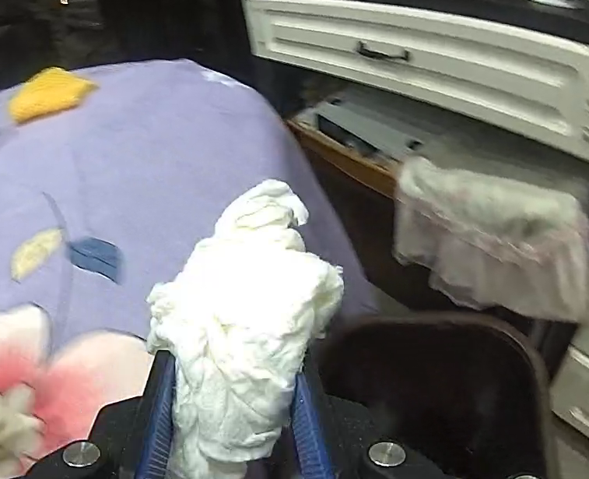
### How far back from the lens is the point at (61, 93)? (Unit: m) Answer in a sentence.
The depth of the point at (61, 93) is 0.491 m.

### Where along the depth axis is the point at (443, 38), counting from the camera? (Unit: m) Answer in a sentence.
From the lens, the point at (443, 38) is about 0.622 m away.

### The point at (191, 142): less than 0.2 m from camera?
no

